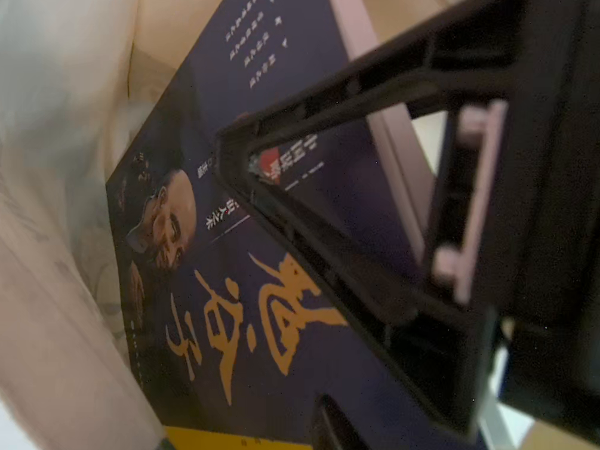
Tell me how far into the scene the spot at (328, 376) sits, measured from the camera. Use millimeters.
130

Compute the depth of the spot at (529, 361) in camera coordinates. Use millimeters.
77

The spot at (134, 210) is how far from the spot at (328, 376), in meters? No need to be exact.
0.16

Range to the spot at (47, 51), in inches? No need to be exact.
5

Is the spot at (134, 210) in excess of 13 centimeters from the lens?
Yes.

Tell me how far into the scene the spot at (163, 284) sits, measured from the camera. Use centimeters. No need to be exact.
21

